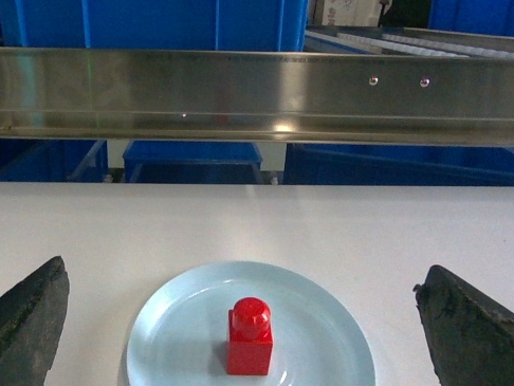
Tell me the distance from the camera to the blue plate at (179, 361).
A: 229 cm
B: 62 cm
C: 119 cm
D: 32 cm
=> D
Tell me whether the blue plate at (179, 361) is left or right of the end effector.
A: right
B: left
=> B
Find how much the blue plate at (179, 361) is above or below the end effector axis, per the wrist camera.
A: 21 cm down
B: 21 cm up
=> A
